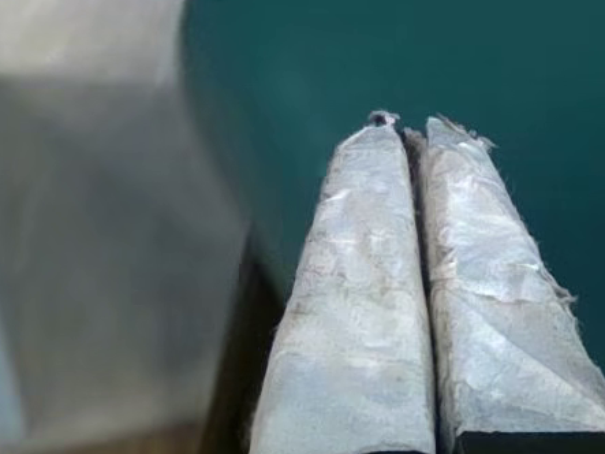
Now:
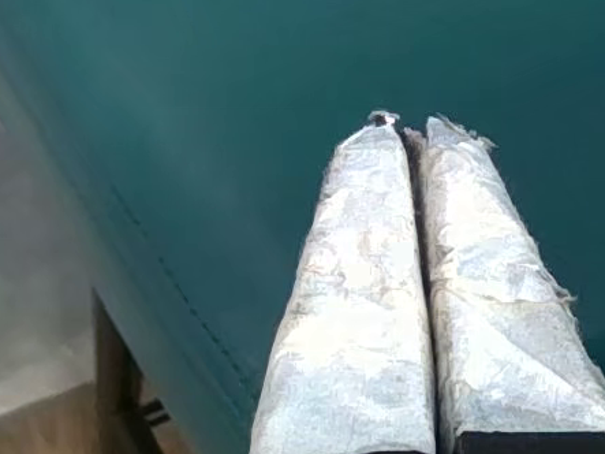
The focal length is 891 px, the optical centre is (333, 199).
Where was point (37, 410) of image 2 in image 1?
[136, 437]
